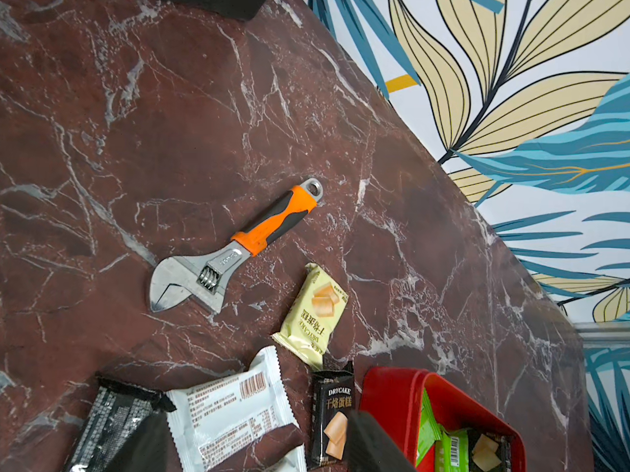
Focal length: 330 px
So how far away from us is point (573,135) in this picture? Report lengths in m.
It's roughly 0.510 m from the lens.
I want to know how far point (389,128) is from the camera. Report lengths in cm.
Maybe 48.1 cm.
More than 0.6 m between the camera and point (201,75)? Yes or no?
no
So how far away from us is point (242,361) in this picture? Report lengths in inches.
9.9 in, roughly.
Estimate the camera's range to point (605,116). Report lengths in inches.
That's 19.1 in.
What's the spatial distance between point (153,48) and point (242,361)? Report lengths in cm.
Around 25.4 cm.
